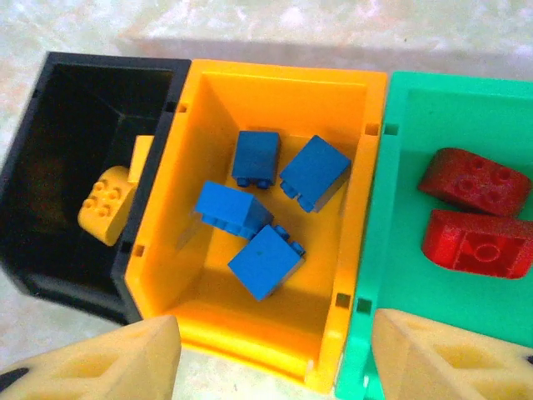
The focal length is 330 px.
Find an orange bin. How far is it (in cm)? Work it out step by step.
Location: (289, 335)
Edges: (227, 356), (277, 66)
Size in the image = √((277 − 227)² + (356 − 66)²) = 294 px
Physical size ≈ 18.0 cm
Depth = focal length × physical size / size in the image = 330 × 18.0 / 294 = 20.2 cm
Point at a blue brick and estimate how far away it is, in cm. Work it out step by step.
Location: (315, 174)
Edges: (294, 156), (335, 191)
Size in the image = √((335 − 294)² + (191 − 156)²) = 54 px
Physical size ≈ 3.7 cm
Depth = focal length × physical size / size in the image = 330 × 3.7 / 54 = 22.6 cm
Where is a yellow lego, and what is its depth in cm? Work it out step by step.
Location: (102, 217)
Edges: (92, 234), (128, 172)
Size in the image = √((128 − 92)² + (234 − 172)²) = 72 px
Physical size ≈ 5.8 cm
Depth = focal length × physical size / size in the image = 330 × 5.8 / 72 = 26.6 cm
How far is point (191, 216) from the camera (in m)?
0.218
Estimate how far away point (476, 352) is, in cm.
6.9
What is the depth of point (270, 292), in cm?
21.8
